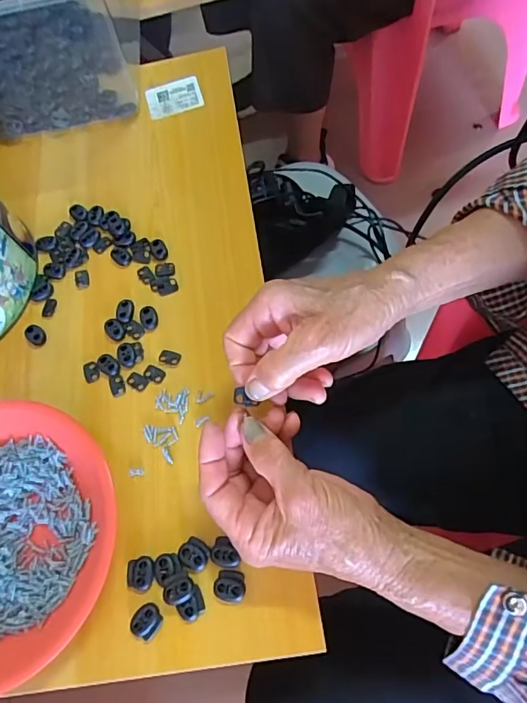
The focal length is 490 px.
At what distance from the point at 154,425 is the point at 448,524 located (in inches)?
11.49

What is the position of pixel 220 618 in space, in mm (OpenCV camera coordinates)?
(-29, 180, 331)

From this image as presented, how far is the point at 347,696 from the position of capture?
1.154 ft

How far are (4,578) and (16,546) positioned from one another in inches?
0.87

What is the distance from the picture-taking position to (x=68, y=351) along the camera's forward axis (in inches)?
16.73

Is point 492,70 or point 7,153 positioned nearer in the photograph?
point 7,153

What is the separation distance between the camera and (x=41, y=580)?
1.142ft

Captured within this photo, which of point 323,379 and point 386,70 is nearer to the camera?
point 323,379

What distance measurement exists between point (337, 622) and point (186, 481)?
160 mm

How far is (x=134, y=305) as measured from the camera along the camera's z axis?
1.422ft

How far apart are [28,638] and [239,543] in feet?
0.542

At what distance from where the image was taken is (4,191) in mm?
507

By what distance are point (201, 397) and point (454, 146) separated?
36.83 inches

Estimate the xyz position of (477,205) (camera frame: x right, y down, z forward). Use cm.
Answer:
(15.7, -10.7, 36.0)

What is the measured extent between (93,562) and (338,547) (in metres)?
0.173

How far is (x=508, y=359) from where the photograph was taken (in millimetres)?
424

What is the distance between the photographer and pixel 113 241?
45.9 centimetres

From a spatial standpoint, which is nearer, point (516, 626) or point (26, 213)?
point (516, 626)

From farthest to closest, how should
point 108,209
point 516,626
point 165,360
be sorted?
1. point 108,209
2. point 165,360
3. point 516,626

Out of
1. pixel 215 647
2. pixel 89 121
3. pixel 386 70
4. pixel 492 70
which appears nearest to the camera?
pixel 215 647

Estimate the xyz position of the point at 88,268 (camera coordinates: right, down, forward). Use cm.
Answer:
(-16.3, -7.7, 45.7)

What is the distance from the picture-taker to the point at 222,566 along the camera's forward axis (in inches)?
13.42

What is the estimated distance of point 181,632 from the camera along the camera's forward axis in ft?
1.081
